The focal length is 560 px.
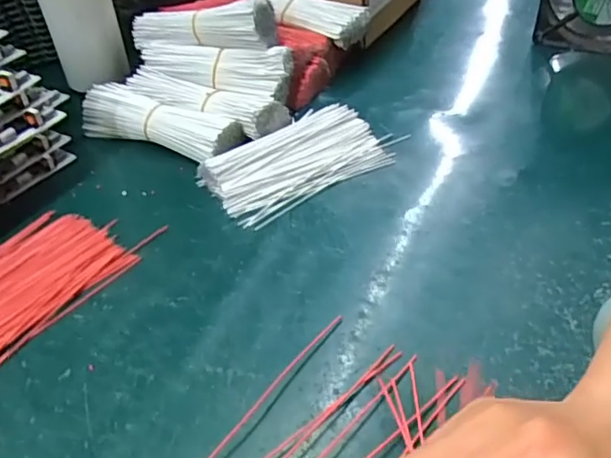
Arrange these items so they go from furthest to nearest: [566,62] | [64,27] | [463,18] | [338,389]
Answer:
[463,18] > [566,62] > [64,27] > [338,389]

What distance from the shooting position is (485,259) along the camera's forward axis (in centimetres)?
37.8

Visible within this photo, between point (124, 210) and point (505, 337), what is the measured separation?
284 millimetres

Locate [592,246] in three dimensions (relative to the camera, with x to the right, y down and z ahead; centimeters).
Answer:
(19.3, 1.2, 37.7)

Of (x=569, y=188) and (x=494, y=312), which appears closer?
(x=494, y=312)

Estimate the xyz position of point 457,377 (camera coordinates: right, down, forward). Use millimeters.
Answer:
(83, 81, 308)

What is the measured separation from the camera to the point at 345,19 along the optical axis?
0.546 meters

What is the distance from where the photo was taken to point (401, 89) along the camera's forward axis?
53.9 cm

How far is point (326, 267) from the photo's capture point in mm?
377

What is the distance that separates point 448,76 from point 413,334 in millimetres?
332

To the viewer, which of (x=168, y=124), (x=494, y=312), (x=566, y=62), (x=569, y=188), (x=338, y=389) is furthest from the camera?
(x=566, y=62)

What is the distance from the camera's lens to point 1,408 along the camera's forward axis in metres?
0.306

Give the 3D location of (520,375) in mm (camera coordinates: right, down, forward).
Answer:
(118, 81, 308)

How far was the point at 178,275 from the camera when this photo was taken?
1.237 feet

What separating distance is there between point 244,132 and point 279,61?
2.82 inches

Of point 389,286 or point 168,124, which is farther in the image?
point 168,124

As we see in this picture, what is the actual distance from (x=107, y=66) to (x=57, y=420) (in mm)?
358

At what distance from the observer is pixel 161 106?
18.92 inches

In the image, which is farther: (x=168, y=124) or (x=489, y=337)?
(x=168, y=124)

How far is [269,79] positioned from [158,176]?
0.128 metres

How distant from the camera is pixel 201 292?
0.366 m

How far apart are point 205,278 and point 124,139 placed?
0.191 m

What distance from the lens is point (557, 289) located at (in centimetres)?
35.0
